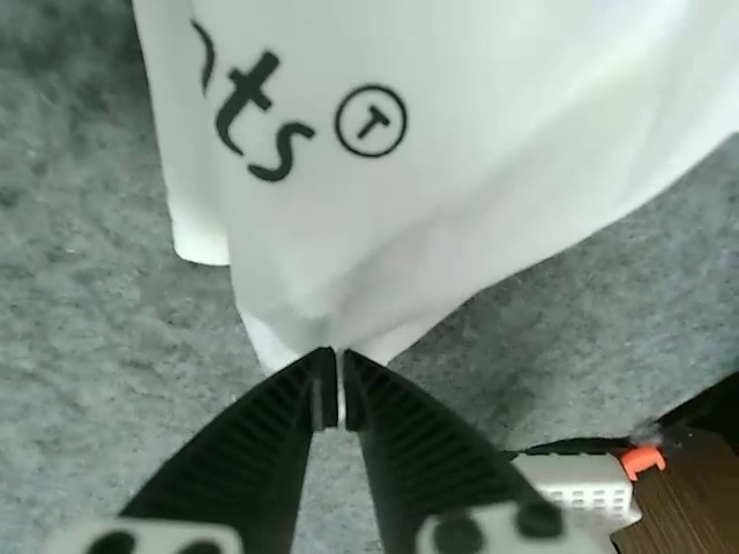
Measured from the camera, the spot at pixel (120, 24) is 0.106m away.
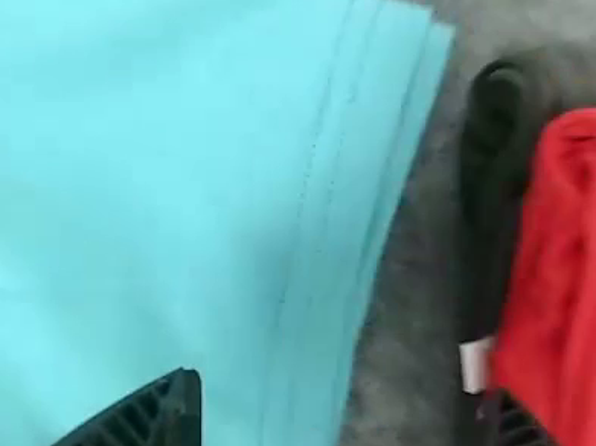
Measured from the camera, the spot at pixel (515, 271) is 0.177m away.
